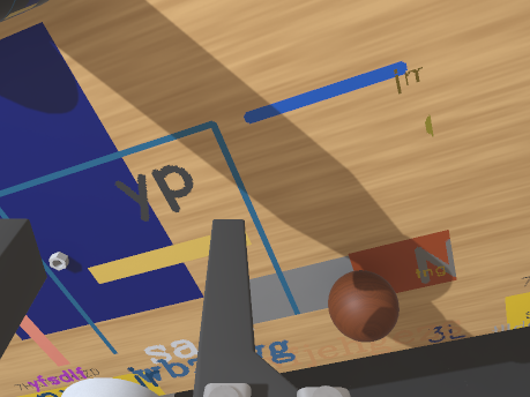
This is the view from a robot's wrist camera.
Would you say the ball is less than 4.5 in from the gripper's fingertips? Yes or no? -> No
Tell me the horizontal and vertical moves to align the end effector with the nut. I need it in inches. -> Left: 3.4 in; down: 4.3 in
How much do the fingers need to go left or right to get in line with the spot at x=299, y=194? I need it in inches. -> Right: 2.4 in
